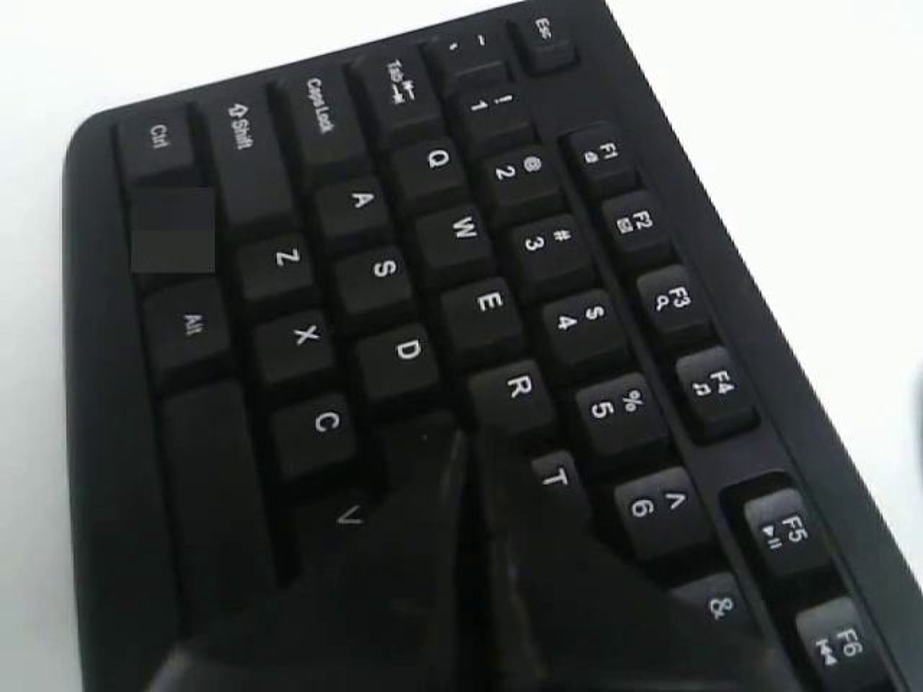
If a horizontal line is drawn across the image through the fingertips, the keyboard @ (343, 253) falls above it.
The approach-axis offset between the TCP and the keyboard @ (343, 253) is 4.6 cm.
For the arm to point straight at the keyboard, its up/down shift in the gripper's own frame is 3.4 cm up.
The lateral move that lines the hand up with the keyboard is 2.6 cm left.
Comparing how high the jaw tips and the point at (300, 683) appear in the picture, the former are higher.
